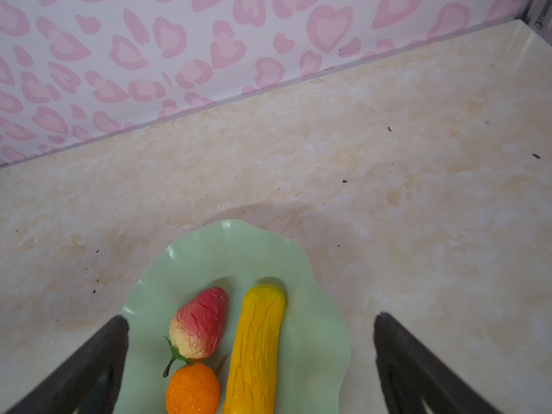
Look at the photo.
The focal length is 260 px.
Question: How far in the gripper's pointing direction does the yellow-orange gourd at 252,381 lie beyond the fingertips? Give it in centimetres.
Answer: Moving straight along its axis, the tool tip reaches the level of the yellow-orange gourd at 252,381 after 6.3 centimetres.

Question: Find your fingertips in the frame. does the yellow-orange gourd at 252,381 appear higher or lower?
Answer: In the frame, the yellow-orange gourd at 252,381 appears lower than the fingertips.

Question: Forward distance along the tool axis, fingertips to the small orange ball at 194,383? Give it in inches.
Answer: Ignoring sideways offset, the small orange ball at 194,383 is ahead of the fingertips along the gripper's axis by 2.8 inches.

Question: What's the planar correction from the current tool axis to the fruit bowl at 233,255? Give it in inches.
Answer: The in-plane displacement from the gripper axis to the fruit bowl at 233,255 amounts to 0.5 inches left and 4.6 inches down.

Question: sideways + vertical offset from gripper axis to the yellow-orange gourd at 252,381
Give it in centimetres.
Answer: In the end effector's frame, pointing the fingers straight at the yellow-orange gourd at 252,381 calls for a shift of 0.5 centimetres right and 15.2 centimetres down.

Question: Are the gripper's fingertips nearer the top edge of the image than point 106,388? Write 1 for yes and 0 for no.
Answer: 1.

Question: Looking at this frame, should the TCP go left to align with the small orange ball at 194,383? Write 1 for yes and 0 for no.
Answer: 1

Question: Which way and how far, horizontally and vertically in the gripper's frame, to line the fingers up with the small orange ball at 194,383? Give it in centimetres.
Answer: In gripper coordinates, pointing the fingers straight at the small orange ball at 194,383 calls for a shift of 4.6 centimetres left and 16.7 centimetres down.

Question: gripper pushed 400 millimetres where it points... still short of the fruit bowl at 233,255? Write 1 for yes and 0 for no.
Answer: 0

